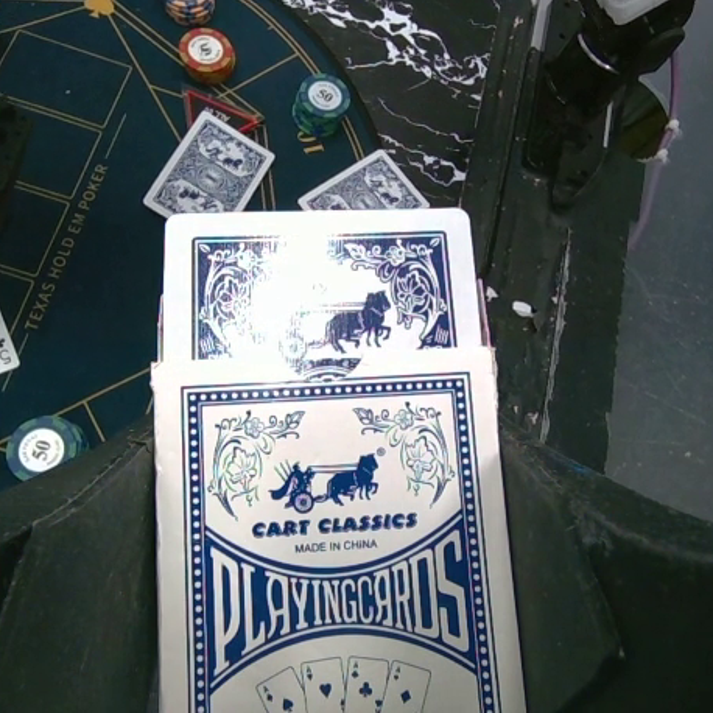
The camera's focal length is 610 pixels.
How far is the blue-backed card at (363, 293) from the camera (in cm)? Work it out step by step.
Physical size ≈ 6.2 cm
Edge pixels: (166, 297), (477, 291)
Size in pixels = sqrt((477 - 166)^2 + (297 - 291)^2) = 311 px
Depth = focal length * physical size / size in pixels = 610 * 6.2 / 311 = 12.2 cm
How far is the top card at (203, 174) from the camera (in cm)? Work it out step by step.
Physical size ≈ 6.4 cm
Edge pixels: (173, 155), (246, 202)
Size in pixels = sqrt((246 - 173)^2 + (202 - 155)^2) = 87 px
Depth = focal length * physical size / size in pixels = 610 * 6.4 / 87 = 44.9 cm
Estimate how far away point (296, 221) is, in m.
0.126
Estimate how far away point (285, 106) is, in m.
0.491
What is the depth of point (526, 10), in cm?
58.2
